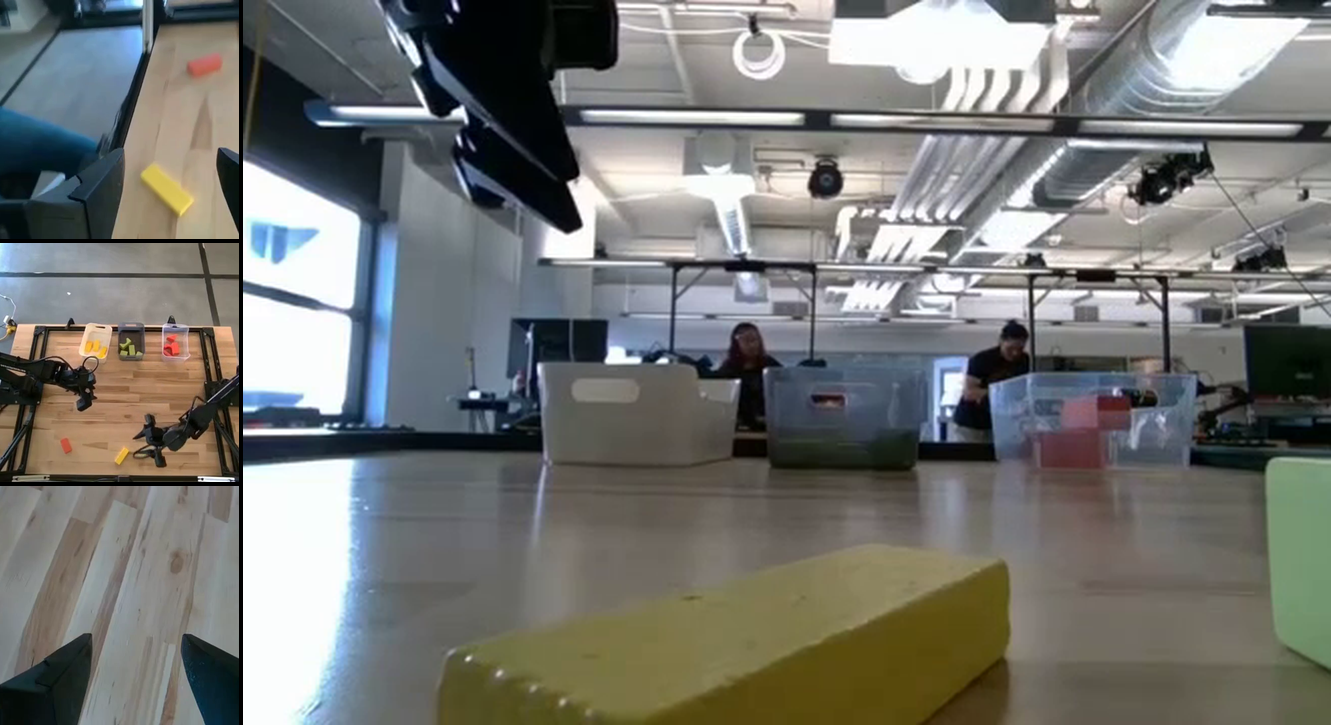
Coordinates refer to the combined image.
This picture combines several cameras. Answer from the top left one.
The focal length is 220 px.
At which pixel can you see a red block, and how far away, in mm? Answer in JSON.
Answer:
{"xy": [204, 65], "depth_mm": 392}

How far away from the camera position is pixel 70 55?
1.80 metres

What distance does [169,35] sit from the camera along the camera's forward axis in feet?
1.65

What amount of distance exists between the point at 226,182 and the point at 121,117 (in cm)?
29.4

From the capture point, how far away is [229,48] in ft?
1.38

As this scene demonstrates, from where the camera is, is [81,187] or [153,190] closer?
[81,187]

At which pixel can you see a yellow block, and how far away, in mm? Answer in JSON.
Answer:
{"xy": [166, 189], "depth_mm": 258}

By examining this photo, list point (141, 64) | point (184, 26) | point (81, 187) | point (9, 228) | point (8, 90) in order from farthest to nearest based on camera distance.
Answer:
point (8, 90) → point (184, 26) → point (141, 64) → point (81, 187) → point (9, 228)

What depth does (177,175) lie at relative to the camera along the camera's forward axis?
10.88 inches

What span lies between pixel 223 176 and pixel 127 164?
0.743 ft

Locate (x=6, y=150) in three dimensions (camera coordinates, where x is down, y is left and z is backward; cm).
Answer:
(5.3, 18.6, -39.0)

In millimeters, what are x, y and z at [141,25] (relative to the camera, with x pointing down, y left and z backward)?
(-245, -58, -559)

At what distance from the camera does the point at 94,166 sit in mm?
86

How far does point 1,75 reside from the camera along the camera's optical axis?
1.87 m

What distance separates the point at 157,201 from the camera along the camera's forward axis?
0.26m

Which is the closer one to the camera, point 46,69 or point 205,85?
point 205,85

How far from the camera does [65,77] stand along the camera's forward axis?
5.309 feet

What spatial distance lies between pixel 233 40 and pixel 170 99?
213 mm

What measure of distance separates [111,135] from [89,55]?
148.1 centimetres
